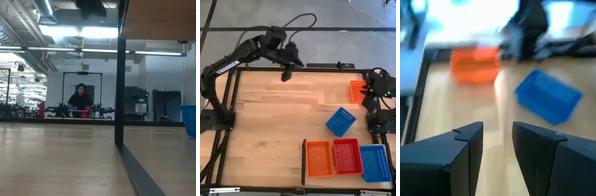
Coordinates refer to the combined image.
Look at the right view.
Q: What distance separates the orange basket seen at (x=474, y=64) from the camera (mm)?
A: 638
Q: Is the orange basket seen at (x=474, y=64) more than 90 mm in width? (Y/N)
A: Y.
